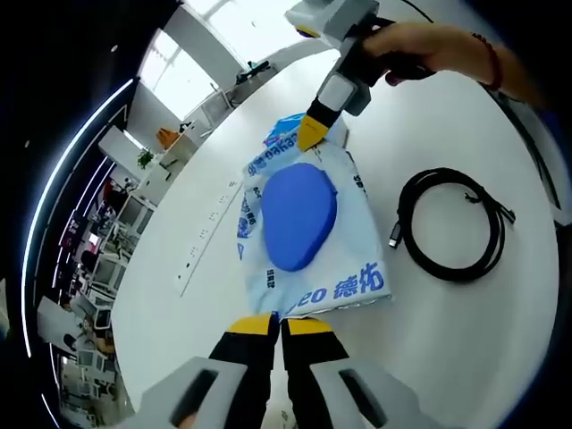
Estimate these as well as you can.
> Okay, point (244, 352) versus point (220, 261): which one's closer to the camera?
point (244, 352)
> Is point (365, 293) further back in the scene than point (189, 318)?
nope
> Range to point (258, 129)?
approx. 0.528 meters
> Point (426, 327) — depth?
approx. 0.109 meters
